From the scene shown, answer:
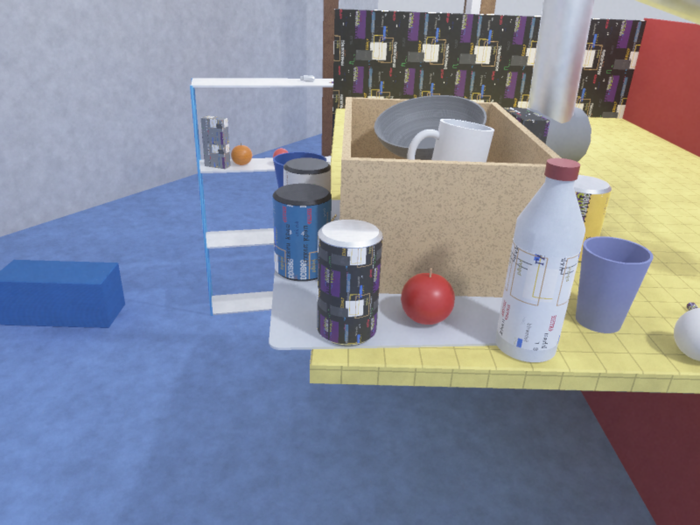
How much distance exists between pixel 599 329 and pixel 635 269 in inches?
3.34

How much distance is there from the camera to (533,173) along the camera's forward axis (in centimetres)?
63.1

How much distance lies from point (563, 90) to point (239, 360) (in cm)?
149.1

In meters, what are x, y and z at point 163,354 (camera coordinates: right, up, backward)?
(-0.695, -0.343, -2.082)

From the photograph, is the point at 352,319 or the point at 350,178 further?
the point at 350,178

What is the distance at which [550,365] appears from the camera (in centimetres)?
58.4

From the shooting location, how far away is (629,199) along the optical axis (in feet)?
3.474

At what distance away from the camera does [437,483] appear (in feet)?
5.210

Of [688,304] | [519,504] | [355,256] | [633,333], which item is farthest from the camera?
[519,504]

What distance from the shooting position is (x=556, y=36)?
37.91 inches

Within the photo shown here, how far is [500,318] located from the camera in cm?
59.9

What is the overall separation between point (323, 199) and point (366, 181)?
0.072 metres

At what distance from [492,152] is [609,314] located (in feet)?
1.317

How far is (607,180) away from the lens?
1162 millimetres

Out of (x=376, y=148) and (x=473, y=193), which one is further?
(x=376, y=148)

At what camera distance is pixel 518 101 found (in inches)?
67.46

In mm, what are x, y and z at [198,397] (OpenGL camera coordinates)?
(-509, -453, -1877)
